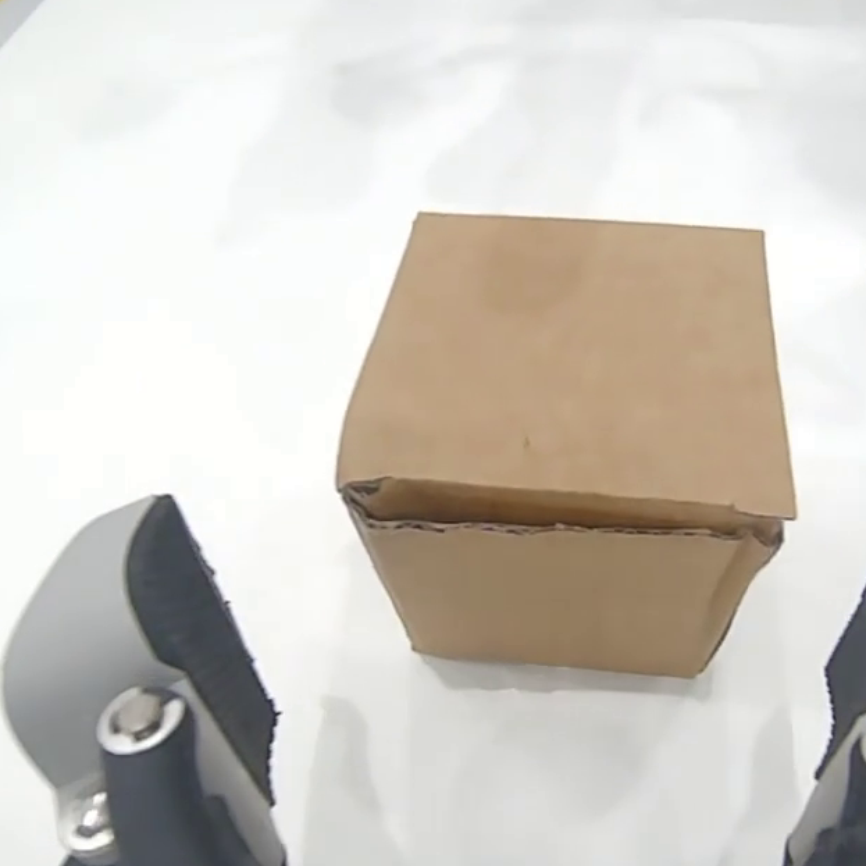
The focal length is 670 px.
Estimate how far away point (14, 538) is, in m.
0.217
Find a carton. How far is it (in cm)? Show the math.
Location: (567, 439)
Endpoints: (340, 431), (790, 458)
Apparent size = √((790 − 340)² + (458 − 431)²) = 451 px
Physical size ≈ 8.2 cm
Distance = focal length × physical size / apparent size = 670 × 8.2 / 451 = 12.2 cm
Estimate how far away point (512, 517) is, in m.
0.121
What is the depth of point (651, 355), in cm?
13.1
